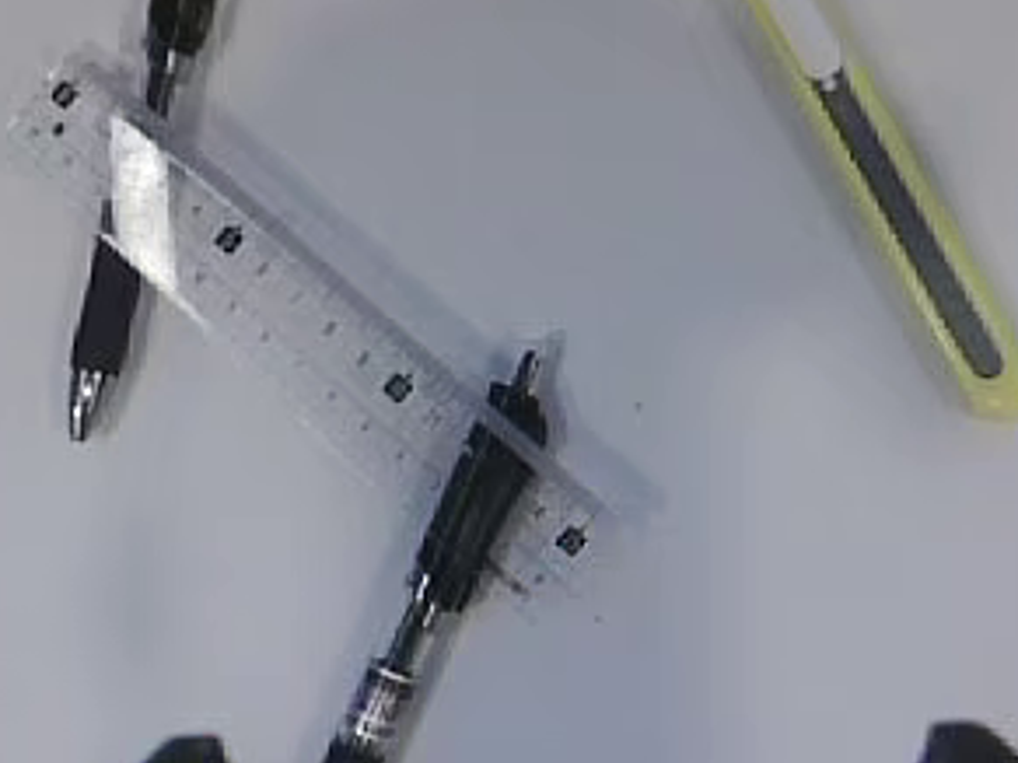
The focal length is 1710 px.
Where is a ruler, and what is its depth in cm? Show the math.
Position in the image: (204, 225)
Opposite edges: (51, 79), (593, 564)
Apparent span = √((593 - 51)² + (564 - 79)²) = 727 px
Real span ≈ 16.0 cm
Depth = focal length × real span / apparent span = 1710 × 16.0 / 727 = 37.6 cm
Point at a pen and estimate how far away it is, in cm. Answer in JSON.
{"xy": [484, 484], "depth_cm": 36.2}
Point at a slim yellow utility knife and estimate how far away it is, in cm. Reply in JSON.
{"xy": [911, 225], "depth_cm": 35.6}
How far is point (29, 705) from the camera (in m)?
0.386
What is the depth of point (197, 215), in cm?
37.4
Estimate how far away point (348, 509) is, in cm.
37.8
